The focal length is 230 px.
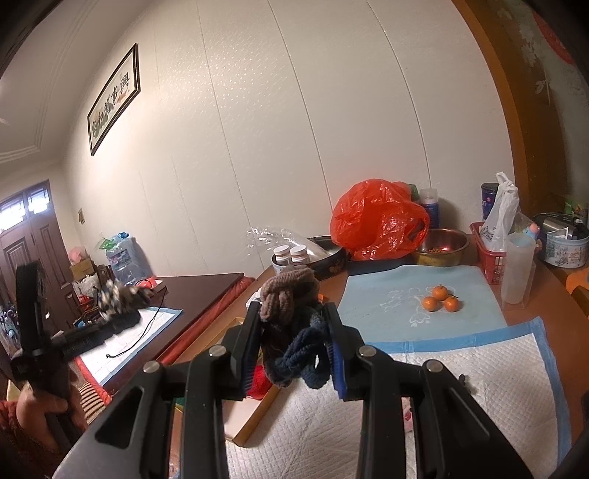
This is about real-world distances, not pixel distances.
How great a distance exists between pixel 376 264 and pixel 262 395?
1.464 feet

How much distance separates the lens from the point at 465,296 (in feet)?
1.338

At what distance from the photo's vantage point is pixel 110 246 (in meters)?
1.331

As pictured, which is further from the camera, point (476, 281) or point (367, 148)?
point (367, 148)

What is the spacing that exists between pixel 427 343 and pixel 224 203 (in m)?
0.999

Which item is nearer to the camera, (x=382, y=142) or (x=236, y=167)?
(x=382, y=142)

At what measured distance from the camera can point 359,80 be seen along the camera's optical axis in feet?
2.050

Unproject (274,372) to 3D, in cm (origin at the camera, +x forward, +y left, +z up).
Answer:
(9.5, 0.9, -5.7)

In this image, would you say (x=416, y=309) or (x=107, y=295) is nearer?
(x=107, y=295)

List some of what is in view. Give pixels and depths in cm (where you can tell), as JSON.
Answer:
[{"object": "red basket", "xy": [486, 258], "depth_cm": 40.0}, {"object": "metal bowl", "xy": [442, 247]}, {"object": "light blue mat", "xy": [405, 295], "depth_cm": 50.3}, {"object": "orange plastic bag", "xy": [379, 221], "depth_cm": 59.2}]

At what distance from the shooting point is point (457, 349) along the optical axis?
0.977ft

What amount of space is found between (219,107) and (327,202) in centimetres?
66.0

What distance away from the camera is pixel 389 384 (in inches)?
2.16

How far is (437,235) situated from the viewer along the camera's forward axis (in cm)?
60.7

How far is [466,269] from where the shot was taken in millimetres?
483

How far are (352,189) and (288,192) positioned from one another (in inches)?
12.34

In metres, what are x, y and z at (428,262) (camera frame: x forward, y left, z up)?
(0.527, -0.361, -0.035)

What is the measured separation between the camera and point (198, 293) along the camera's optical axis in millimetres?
1021
